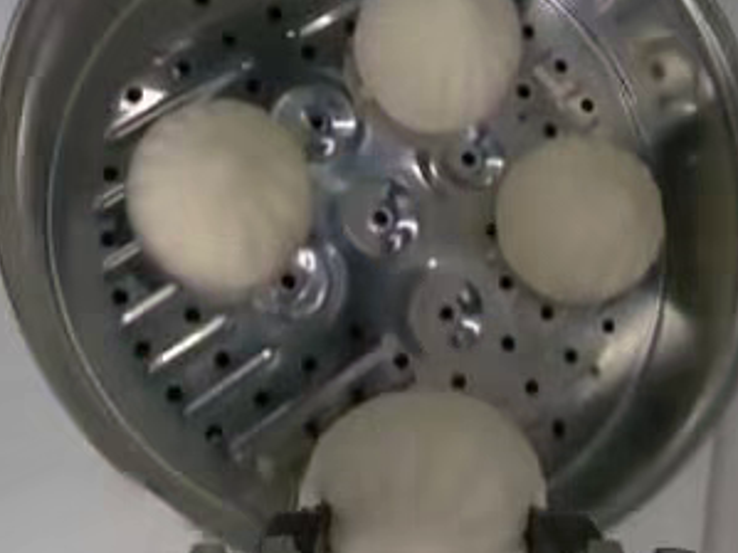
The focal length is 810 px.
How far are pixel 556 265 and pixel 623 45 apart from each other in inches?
4.52

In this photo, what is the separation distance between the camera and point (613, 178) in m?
0.35

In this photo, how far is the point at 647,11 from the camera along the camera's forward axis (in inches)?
13.92

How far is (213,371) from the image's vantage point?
0.35m

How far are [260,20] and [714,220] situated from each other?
221 mm

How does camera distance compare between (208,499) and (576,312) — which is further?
(576,312)

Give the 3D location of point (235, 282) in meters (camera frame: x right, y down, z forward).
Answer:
(-0.054, 0.003, 0.334)

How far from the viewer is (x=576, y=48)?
0.41 metres

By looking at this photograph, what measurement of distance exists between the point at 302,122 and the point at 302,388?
0.12 meters

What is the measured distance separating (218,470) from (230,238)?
0.319 ft

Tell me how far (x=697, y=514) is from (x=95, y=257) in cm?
42.0

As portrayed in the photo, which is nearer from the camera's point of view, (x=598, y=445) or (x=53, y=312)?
(x=53, y=312)

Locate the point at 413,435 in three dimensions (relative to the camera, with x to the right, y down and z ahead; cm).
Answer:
(1.3, 4.7, 23.4)

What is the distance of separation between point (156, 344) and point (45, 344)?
3.01 inches

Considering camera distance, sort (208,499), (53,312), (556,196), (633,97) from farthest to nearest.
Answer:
(633,97), (556,196), (208,499), (53,312)

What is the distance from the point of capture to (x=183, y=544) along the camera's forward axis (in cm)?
46.4

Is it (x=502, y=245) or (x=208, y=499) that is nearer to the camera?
(x=208, y=499)

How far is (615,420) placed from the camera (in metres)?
0.36

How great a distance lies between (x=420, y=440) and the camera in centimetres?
23.3

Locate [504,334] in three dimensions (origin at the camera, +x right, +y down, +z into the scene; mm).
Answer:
(64, 27, 376)

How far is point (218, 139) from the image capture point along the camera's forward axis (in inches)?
12.65

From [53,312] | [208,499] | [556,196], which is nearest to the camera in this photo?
[53,312]

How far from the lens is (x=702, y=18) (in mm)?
338
